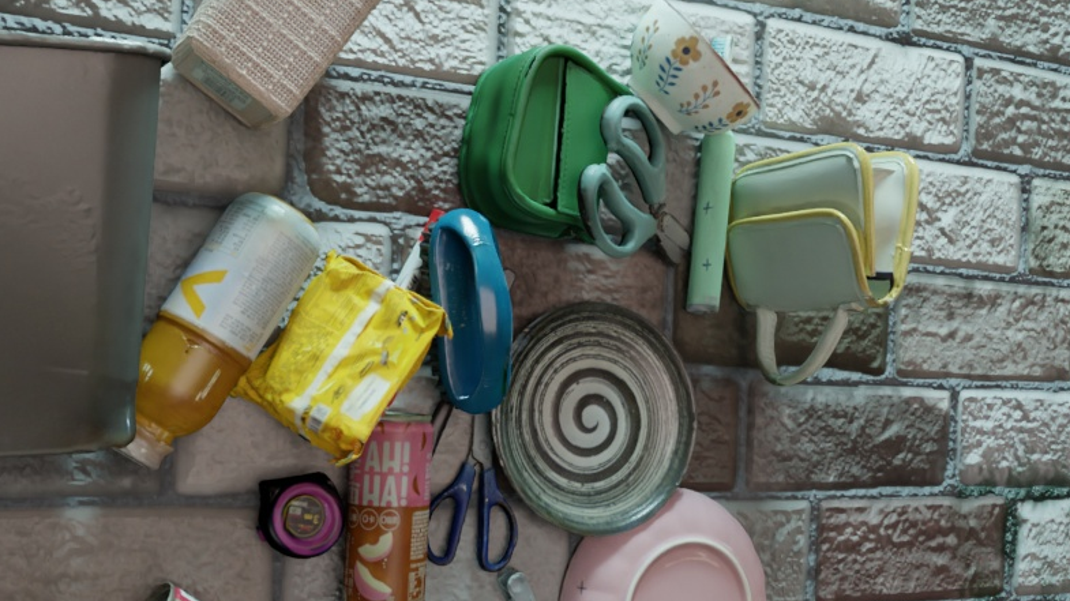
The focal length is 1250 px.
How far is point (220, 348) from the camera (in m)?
0.77
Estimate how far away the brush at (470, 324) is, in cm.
86.6
